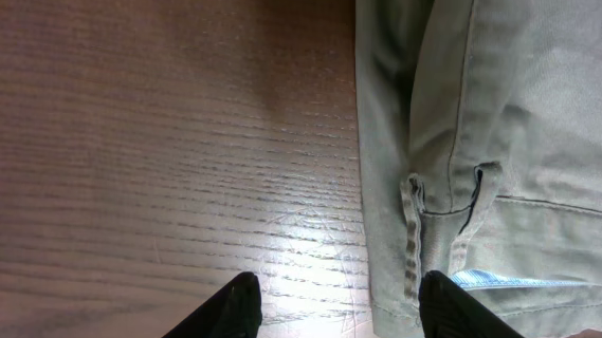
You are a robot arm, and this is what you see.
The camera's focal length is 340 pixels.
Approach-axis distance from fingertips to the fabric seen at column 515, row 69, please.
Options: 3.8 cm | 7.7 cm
7.7 cm
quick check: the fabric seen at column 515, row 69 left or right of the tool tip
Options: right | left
right
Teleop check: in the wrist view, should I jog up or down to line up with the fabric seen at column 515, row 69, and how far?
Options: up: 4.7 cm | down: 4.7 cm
up: 4.7 cm
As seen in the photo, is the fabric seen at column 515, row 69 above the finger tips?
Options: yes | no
yes
